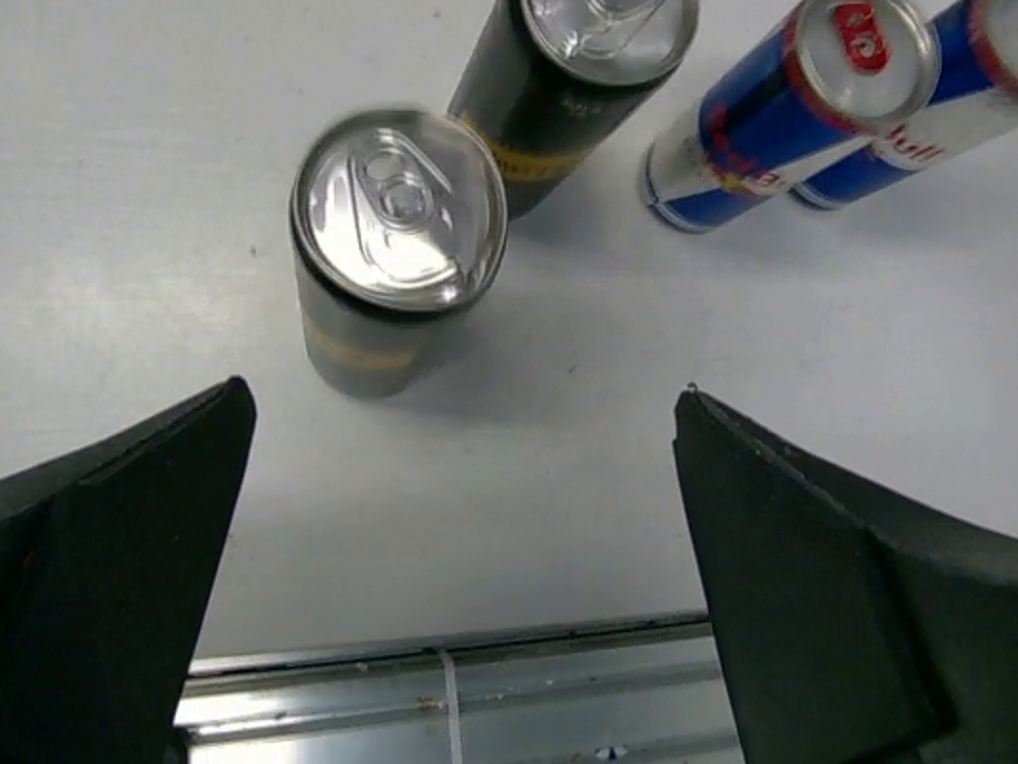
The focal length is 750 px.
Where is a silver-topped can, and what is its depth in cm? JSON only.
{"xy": [847, 63], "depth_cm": 23.8}
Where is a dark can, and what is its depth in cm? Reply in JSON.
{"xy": [593, 23], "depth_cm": 20.6}
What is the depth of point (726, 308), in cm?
36.1
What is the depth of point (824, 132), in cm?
24.5
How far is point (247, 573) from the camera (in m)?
0.299
